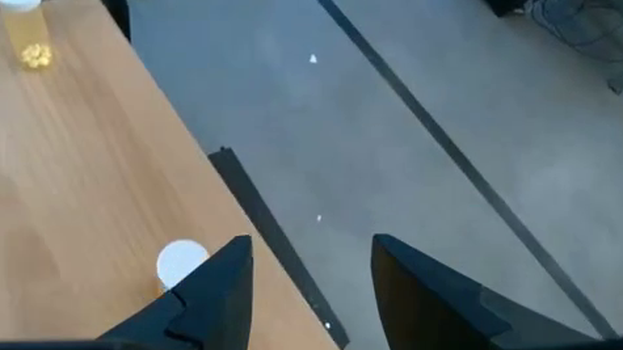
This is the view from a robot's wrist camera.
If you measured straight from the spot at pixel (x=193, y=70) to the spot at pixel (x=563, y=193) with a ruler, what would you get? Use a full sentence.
A string stretched from the spot at pixel (x=193, y=70) to the spot at pixel (x=563, y=193) would measure 65 inches.
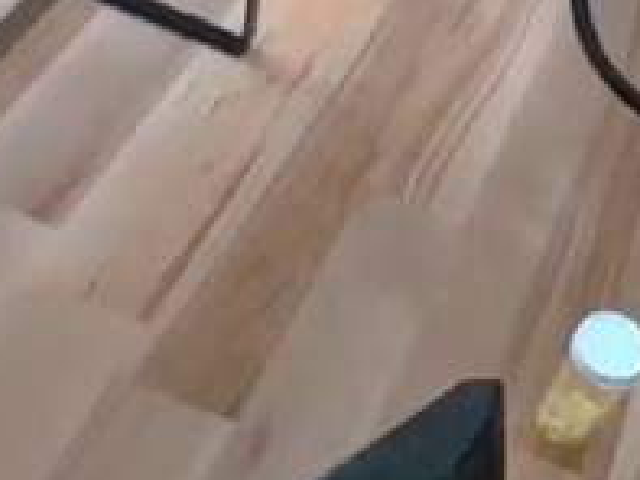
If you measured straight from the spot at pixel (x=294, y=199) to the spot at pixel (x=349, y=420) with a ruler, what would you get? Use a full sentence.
A string stretched from the spot at pixel (x=294, y=199) to the spot at pixel (x=349, y=420) would measure 4 inches.
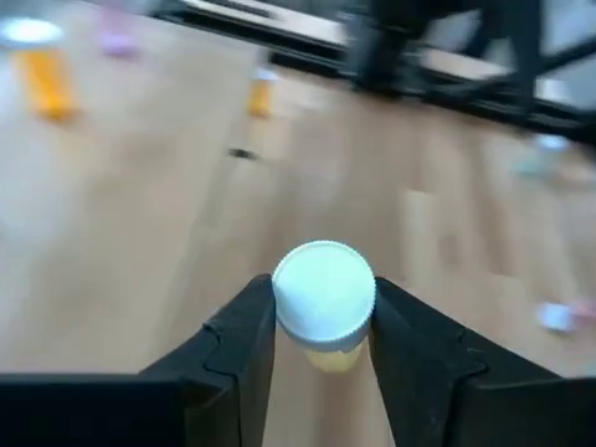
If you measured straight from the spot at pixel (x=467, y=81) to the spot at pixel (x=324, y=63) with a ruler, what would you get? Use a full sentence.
A string stretched from the spot at pixel (x=467, y=81) to the spot at pixel (x=324, y=63) would measure 9 inches.
